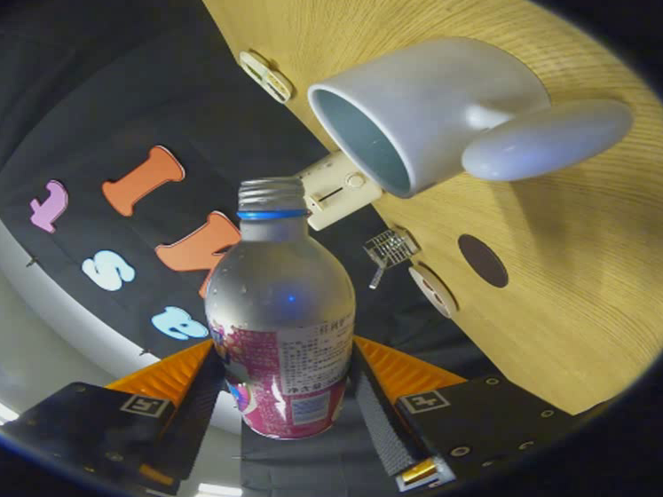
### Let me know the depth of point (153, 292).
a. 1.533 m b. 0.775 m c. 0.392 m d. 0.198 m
b

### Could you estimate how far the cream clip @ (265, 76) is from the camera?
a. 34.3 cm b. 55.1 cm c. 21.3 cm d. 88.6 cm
a

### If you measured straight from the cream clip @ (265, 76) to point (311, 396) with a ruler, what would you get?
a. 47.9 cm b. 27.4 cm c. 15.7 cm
a

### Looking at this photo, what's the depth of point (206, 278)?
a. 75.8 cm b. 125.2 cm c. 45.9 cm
a

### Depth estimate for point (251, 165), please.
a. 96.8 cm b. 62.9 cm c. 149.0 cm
b

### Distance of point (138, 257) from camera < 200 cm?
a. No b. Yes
b

